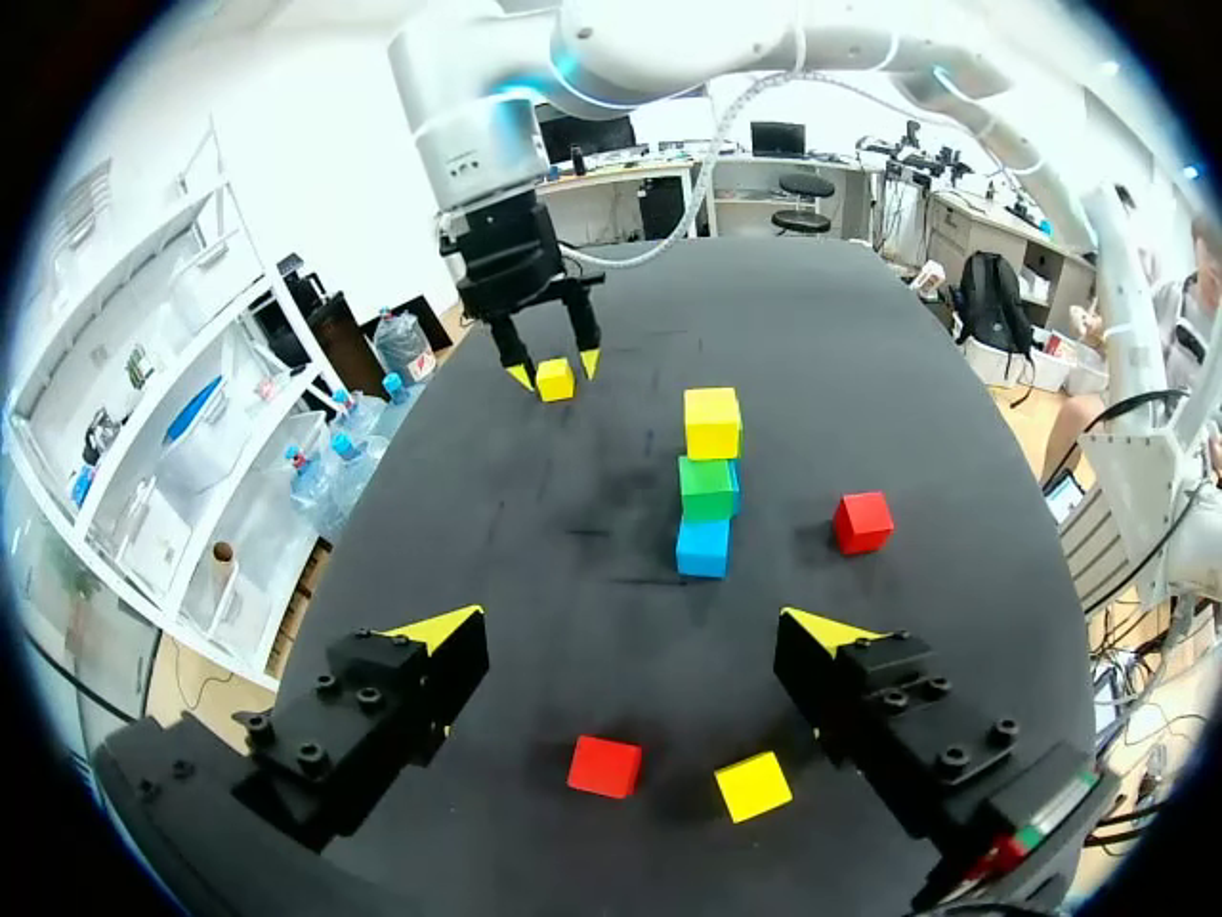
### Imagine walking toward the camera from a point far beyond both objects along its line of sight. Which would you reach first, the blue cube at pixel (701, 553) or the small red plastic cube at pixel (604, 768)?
the blue cube

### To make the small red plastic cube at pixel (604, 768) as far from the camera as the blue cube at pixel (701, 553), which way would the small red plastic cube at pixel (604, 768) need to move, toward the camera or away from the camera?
away from the camera

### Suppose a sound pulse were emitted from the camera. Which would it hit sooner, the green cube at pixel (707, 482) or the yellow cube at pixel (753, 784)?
the yellow cube

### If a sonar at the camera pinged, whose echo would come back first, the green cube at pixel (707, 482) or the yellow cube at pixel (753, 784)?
the yellow cube

